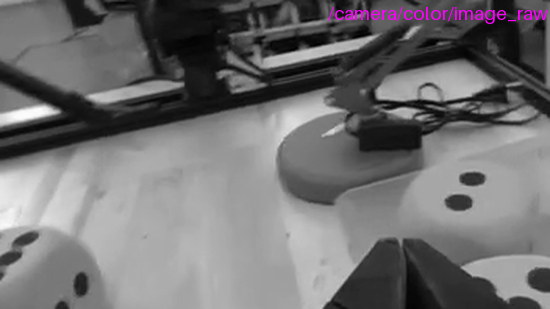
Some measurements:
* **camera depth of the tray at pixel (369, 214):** 35 cm.
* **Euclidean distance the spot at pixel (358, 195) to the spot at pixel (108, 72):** 335 cm.
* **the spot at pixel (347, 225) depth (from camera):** 34 cm.
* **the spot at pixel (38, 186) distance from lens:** 60 cm.
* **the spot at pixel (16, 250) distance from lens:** 35 cm.
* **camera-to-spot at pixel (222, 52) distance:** 67 cm.
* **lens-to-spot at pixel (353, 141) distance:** 49 cm.
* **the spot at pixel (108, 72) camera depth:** 346 cm.
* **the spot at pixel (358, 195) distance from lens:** 35 cm.
